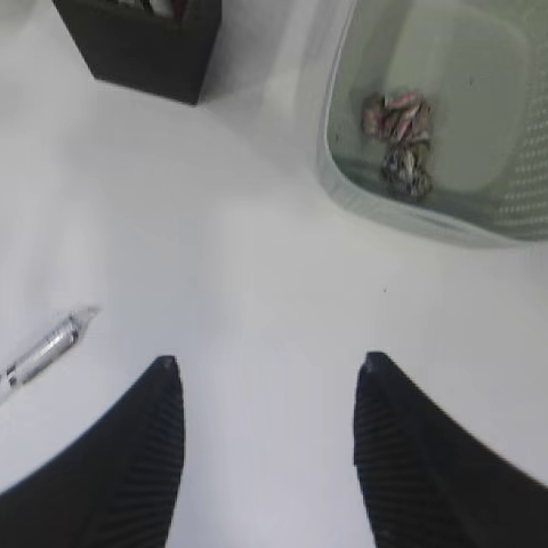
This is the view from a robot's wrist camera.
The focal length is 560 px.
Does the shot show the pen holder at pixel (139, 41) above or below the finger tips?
The pen holder at pixel (139, 41) appears above the finger tips in the shot.
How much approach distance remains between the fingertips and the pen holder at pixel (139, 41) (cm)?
The pen holder at pixel (139, 41): 23.9 centimeters.
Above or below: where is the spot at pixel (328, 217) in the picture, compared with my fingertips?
In the picture, the spot at pixel (328, 217) is above the fingertips.
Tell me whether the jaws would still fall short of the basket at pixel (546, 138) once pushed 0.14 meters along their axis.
yep
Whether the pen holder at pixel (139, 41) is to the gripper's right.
nope
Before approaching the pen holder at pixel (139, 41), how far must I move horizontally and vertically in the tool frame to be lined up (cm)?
Move 6.7 centimeters left and 5.0 centimeters up.
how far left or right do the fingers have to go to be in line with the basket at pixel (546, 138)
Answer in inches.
Just about 7.2 inches right.
